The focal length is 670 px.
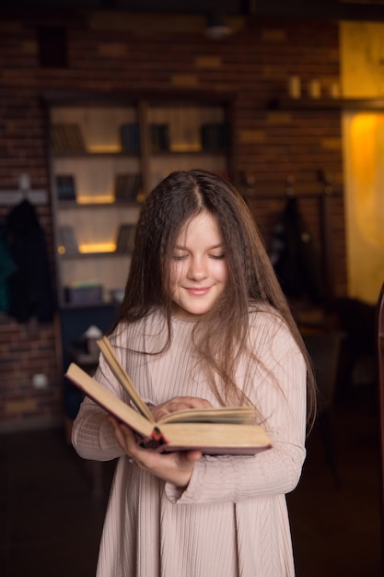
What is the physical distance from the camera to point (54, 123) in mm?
5078

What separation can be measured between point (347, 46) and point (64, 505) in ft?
14.4

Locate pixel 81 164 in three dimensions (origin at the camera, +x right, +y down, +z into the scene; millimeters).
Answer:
(-858, -961, 5176)

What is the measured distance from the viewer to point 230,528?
117 centimetres

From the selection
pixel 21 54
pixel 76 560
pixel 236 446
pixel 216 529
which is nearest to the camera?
pixel 236 446

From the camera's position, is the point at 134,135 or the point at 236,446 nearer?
the point at 236,446

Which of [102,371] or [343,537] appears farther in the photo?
[343,537]

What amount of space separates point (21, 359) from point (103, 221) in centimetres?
124

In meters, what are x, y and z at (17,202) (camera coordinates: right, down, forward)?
(-1.30, -0.64, 4.97)

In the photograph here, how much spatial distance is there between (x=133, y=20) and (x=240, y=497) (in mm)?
4844

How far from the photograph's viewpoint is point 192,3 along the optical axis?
4539 millimetres

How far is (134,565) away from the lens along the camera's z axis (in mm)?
1237

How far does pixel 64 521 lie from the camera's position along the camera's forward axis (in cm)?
331

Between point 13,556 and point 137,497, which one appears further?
point 13,556

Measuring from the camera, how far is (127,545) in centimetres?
125

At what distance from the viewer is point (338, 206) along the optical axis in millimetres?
5820

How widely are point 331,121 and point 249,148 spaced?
79 cm

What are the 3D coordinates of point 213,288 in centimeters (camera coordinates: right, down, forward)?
(4, 0, 120)

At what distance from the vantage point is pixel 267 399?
1120 millimetres

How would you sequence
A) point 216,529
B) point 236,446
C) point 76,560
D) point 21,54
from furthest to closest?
point 21,54 > point 76,560 > point 216,529 > point 236,446

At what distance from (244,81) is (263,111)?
0.96ft

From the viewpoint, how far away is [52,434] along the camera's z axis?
4.92 m

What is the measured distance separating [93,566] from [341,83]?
446 cm
